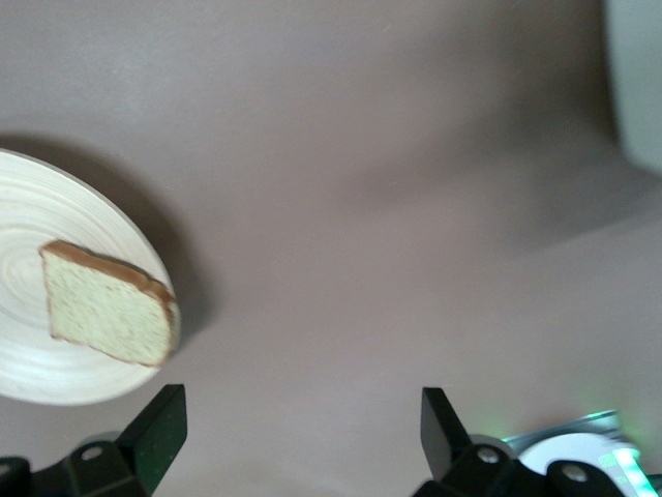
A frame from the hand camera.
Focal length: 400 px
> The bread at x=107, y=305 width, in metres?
about 0.142 m
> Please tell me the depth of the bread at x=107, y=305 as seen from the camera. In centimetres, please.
about 40.3 cm
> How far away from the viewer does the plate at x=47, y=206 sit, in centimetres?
about 36.5 cm
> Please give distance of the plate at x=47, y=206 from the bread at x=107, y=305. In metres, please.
about 0.109 m
